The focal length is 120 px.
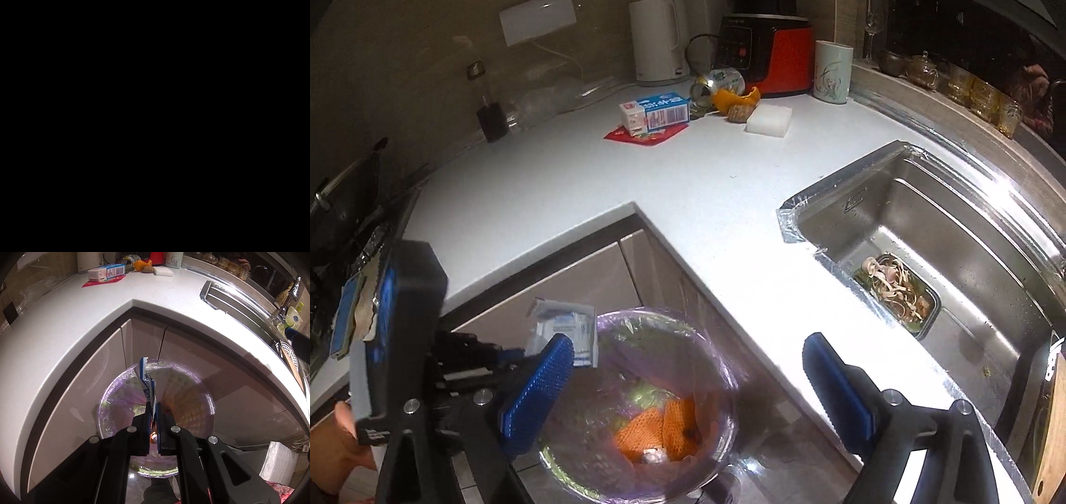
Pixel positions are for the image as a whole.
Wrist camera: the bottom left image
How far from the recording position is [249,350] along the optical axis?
6.21 inches

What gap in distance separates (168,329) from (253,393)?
26.3 centimetres

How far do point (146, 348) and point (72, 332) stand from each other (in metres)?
0.200

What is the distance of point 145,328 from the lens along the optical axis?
247 mm

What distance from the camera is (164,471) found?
0.189 m

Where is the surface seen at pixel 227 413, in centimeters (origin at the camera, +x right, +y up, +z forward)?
(26.5, -12.6, 35.1)

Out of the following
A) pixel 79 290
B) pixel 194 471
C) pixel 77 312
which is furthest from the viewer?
pixel 79 290

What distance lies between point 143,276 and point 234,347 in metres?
0.340

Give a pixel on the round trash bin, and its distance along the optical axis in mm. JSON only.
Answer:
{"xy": [203, 388], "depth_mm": 285}

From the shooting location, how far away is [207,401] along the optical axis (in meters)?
0.274

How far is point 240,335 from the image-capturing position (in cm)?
17.3

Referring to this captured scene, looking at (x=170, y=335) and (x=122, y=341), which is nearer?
(x=170, y=335)

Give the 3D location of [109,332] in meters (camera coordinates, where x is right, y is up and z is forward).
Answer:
(-0.079, 0.084, 0.197)

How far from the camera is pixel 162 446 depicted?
0.222ft

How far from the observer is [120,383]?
0.272 meters

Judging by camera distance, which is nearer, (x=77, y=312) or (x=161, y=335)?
(x=77, y=312)

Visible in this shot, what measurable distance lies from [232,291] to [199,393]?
0.580 metres

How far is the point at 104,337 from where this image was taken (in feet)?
0.626
